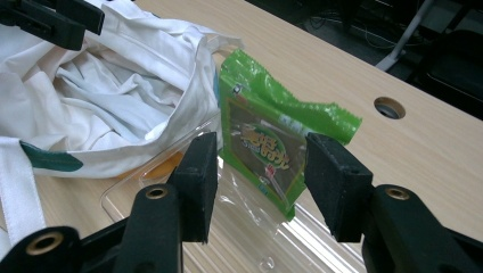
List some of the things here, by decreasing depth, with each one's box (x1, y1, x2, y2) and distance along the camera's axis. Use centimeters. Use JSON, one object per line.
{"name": "white cloth bag", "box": [0, 0, 242, 245], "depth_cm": 32.7}
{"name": "clear plastic tray", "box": [101, 121, 366, 273], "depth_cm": 26.3}

